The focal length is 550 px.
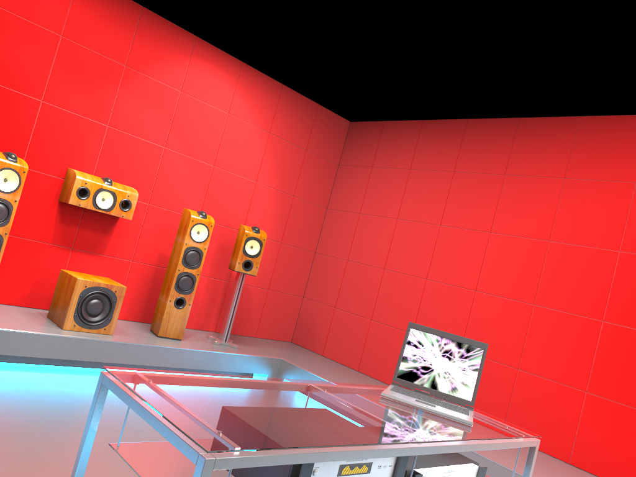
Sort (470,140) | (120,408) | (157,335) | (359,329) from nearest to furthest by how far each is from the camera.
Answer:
(120,408) < (157,335) < (470,140) < (359,329)

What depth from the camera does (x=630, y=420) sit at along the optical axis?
3.55 m

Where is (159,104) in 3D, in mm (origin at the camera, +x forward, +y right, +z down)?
(4586, -1321, -1120)

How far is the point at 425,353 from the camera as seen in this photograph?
7.58 feet

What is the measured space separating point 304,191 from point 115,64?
2.24 metres

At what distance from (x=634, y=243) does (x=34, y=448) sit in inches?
149

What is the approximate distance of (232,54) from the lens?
5.00 m

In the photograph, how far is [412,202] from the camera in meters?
5.21

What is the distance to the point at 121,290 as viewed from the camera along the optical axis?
395 centimetres

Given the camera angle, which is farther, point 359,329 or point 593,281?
point 359,329

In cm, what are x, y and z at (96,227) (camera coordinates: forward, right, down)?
(439, -176, -9)

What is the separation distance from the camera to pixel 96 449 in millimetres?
2597

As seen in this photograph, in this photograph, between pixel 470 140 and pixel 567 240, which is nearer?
pixel 567 240

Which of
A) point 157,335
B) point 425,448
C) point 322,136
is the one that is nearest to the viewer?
point 425,448

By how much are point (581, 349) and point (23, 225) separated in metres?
4.09

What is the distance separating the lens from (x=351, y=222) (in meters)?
5.72

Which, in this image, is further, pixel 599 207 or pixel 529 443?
pixel 599 207

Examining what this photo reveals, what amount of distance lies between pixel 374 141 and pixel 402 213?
3.07 feet

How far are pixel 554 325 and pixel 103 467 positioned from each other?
314 cm

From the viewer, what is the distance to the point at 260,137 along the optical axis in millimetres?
5313

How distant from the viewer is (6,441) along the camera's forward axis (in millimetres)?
2440

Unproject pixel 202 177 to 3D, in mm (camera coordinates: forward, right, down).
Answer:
(4952, -1041, -550)

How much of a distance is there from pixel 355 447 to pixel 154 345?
288cm
